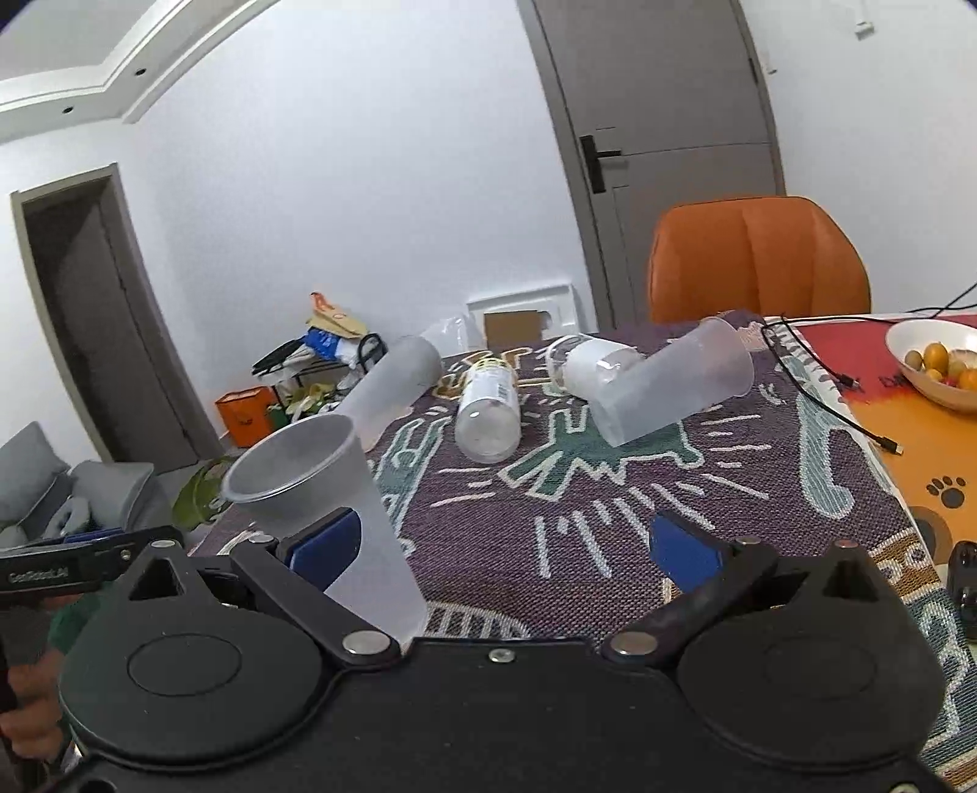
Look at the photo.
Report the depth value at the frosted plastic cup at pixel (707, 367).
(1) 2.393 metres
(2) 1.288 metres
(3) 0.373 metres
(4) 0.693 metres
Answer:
3
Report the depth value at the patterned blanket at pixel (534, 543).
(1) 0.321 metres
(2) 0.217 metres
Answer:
1
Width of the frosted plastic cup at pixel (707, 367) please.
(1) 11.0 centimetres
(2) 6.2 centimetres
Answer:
2
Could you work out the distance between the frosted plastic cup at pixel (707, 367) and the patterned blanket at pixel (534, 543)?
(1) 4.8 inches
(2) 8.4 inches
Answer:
2
